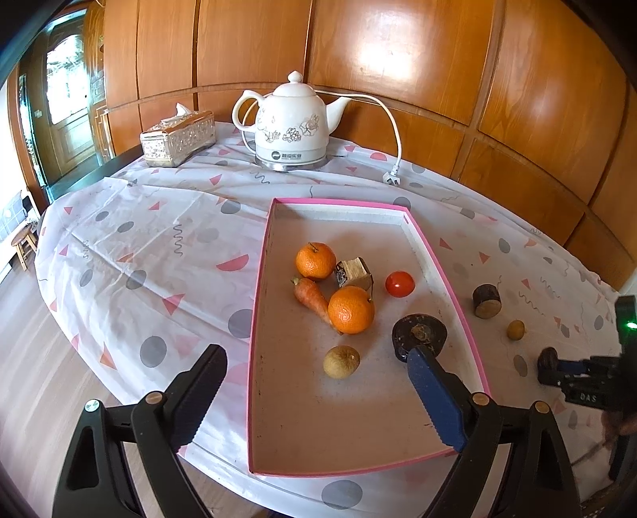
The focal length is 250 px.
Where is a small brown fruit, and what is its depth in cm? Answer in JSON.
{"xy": [341, 360], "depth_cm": 17.2}
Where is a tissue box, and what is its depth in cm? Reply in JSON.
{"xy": [178, 137], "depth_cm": 41.7}
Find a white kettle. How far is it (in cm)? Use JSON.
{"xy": [293, 126], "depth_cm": 37.4}
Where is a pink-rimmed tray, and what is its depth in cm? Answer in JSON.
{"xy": [310, 423], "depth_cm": 15.9}
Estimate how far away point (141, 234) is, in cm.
28.9
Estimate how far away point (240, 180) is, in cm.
39.4
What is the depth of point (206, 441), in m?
0.146
